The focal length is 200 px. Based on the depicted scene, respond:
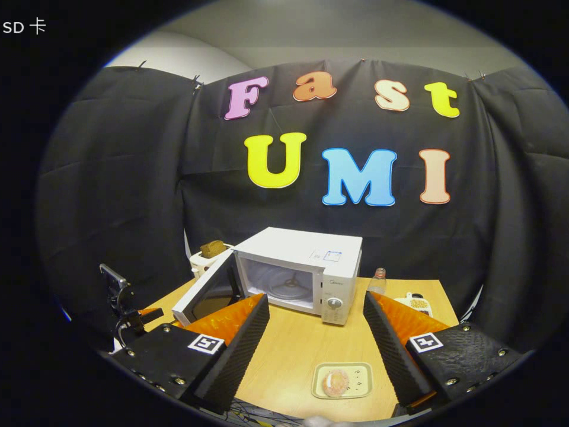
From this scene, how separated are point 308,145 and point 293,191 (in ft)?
0.888

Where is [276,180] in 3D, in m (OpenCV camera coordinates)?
(-0.043, -0.187, 0.943)

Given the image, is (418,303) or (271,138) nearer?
(418,303)

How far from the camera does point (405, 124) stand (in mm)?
654

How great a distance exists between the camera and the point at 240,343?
0.079 m

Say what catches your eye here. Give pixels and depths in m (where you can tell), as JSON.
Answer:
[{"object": "microwave", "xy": [315, 261], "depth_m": 0.519}, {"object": "open door", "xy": [205, 296]}, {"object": "bottle", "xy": [377, 279], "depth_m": 0.495}, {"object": "glazed donut", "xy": [336, 382]}, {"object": "small tray", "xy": [363, 375]}]

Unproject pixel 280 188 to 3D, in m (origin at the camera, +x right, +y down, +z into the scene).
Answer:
(-0.021, -0.144, 0.952)

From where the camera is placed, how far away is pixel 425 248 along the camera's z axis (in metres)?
0.704

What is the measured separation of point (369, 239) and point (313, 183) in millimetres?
404

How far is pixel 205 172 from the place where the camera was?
1016mm

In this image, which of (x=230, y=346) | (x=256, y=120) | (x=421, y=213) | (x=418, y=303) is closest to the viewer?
(x=230, y=346)

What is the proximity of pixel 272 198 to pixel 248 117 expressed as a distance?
1.776ft

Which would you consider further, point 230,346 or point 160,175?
point 160,175

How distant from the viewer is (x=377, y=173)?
2.481 feet

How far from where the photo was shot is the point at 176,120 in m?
0.960

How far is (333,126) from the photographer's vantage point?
2.590ft

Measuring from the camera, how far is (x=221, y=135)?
982 millimetres

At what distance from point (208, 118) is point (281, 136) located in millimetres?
526
